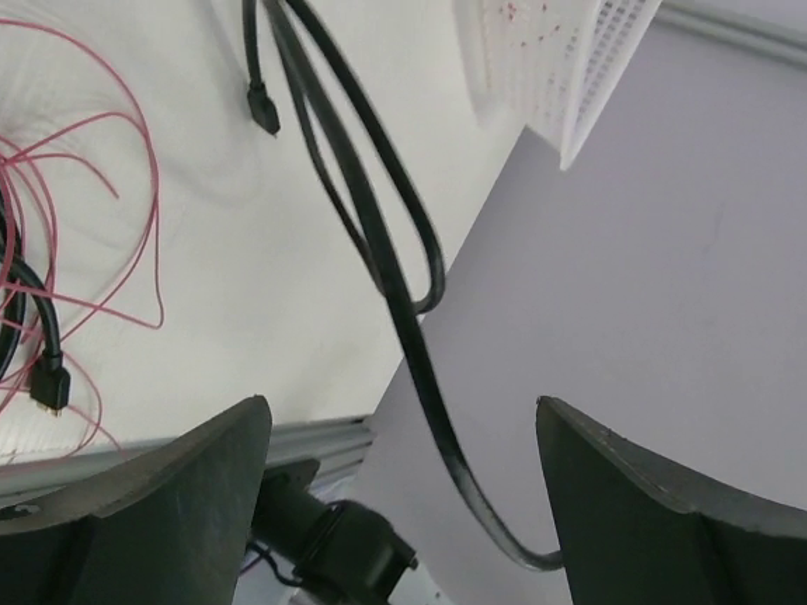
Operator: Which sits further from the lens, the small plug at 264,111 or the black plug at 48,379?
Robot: The small plug.
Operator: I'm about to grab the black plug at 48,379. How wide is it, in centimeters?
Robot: 1.6 cm.
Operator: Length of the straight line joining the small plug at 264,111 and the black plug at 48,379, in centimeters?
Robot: 16.4 cm.
